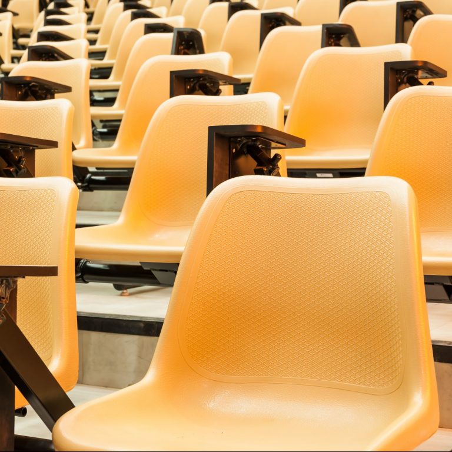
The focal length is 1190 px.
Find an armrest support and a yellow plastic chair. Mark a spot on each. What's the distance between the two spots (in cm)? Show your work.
Armrest support: at (245, 152), depth ≈ 320.8 cm
Yellow plastic chair: at (171, 178), depth ≈ 360.6 cm
Gap in the image plane ≈ 22.3 cm
Depth gap = 360.6 - 320.8 = 39.8 cm
Distance = √(gap in the image plane² + depth gap²) = √(22.3² + 39.8²) = 45.6 cm
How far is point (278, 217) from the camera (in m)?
2.603
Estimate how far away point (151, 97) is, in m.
4.551
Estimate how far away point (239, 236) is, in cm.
261.0
